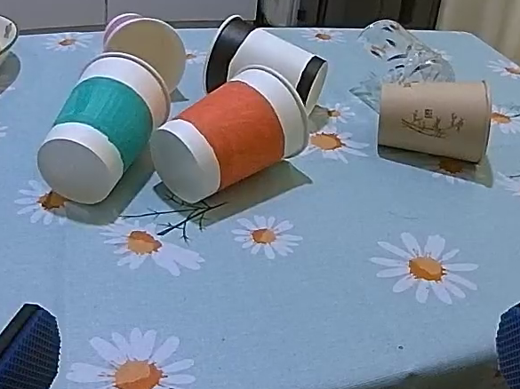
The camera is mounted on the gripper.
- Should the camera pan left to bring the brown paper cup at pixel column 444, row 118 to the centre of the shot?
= no
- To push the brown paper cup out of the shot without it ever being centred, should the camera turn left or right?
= left
